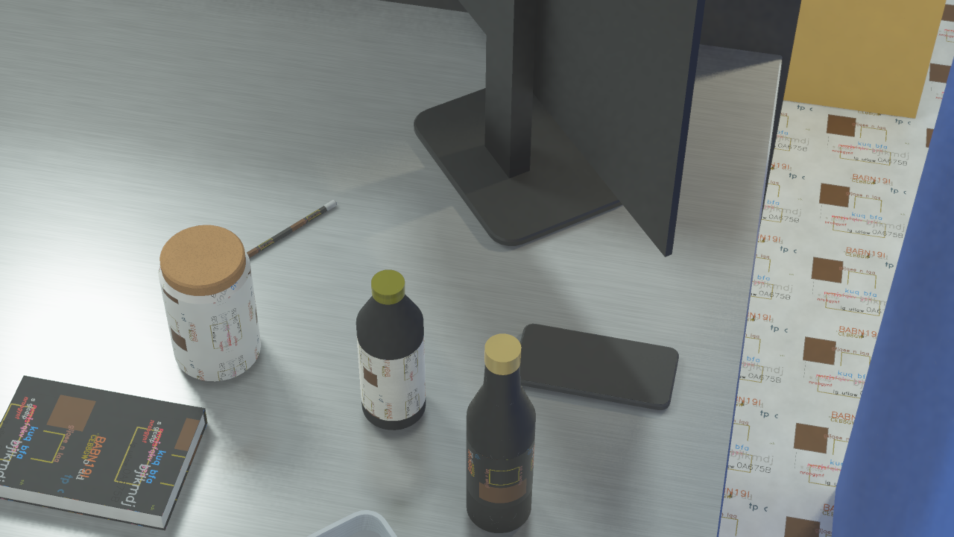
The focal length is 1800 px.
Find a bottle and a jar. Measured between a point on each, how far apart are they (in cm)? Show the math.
Bottle: pixel (500, 442), depth ≈ 152.6 cm
Jar: pixel (209, 303), depth ≈ 164.9 cm
Gap in the image plane ≈ 28.9 cm
Depth gap = 164.9 - 152.6 = 12.3 cm
Straight-line distance = sqrt(gap in the image plane^2 + depth gap^2) = sqrt(28.9^2 + 12.3^2) = 31.4 cm
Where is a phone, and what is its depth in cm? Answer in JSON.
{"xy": [598, 366], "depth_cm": 174.7}
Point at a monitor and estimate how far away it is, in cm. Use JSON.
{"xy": [594, 95], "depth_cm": 170.4}
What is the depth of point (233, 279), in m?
1.65
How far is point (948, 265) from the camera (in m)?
1.80
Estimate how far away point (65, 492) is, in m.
1.63
